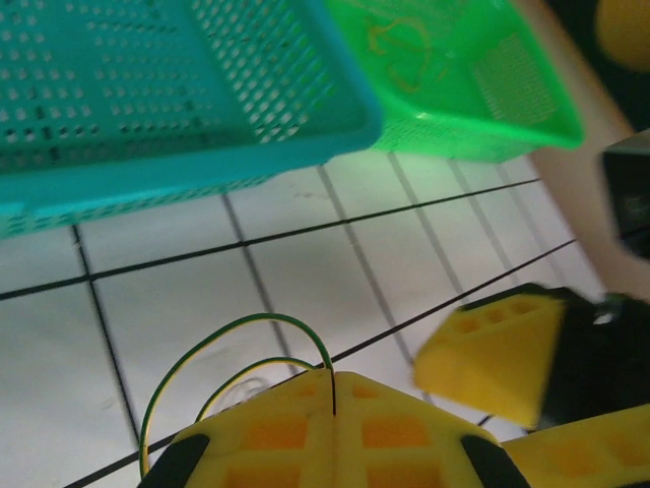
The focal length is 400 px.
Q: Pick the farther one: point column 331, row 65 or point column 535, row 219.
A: point column 535, row 219
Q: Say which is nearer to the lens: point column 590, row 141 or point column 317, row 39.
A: point column 317, row 39
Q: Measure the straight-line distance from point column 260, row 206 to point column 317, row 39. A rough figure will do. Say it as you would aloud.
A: one hundred twenty-four millimetres
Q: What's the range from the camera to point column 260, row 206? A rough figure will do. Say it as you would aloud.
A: three hundred nine millimetres
